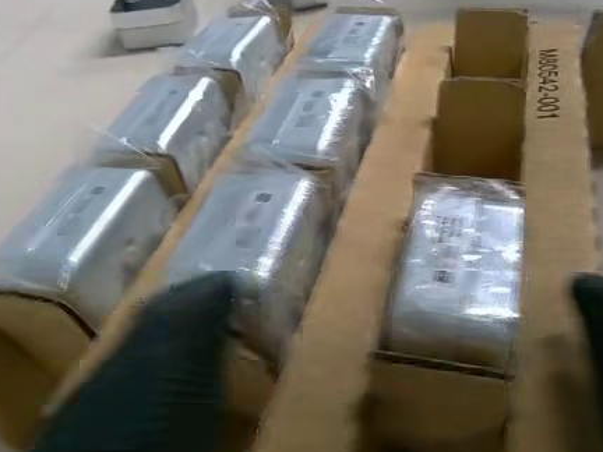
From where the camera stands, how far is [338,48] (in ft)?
0.594

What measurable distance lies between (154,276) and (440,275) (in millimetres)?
65

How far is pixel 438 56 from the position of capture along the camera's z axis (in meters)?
0.192

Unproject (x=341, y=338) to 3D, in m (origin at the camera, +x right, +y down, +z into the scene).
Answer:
(0.008, 0.023, 0.110)

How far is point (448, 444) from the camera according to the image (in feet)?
0.344

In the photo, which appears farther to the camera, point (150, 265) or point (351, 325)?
point (150, 265)

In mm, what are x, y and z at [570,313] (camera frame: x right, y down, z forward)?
(55, 18, 107)

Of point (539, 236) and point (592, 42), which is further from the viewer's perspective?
point (592, 42)

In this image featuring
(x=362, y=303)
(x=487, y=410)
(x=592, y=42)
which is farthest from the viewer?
(x=592, y=42)

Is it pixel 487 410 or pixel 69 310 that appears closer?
pixel 487 410

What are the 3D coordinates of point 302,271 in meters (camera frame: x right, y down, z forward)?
(0.000, 0.010, 0.122)

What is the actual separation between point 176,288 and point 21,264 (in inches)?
1.91

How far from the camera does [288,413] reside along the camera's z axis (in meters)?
0.100

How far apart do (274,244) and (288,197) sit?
0.051 feet

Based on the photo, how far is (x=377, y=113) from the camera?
0.548 ft

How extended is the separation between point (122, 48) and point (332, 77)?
0.198 metres

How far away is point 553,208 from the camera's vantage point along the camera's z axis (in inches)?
5.16

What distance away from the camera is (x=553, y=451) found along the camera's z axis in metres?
0.087

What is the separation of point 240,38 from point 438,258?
12.3 centimetres

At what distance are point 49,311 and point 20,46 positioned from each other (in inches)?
11.03

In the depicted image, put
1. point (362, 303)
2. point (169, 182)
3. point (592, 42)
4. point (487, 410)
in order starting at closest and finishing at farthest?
point (487, 410)
point (362, 303)
point (169, 182)
point (592, 42)

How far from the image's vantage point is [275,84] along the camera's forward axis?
18.5 cm

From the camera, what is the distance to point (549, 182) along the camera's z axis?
139 mm
